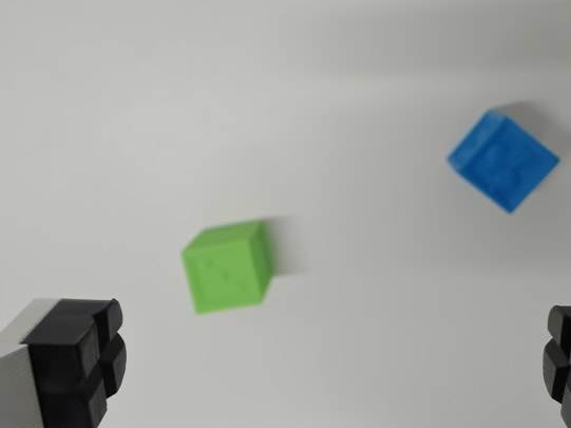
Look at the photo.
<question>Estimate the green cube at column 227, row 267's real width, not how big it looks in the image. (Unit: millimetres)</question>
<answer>Something like 78 millimeters.</answer>
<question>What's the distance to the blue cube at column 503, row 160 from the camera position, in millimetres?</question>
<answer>The camera is 399 millimeters from the blue cube at column 503, row 160.</answer>
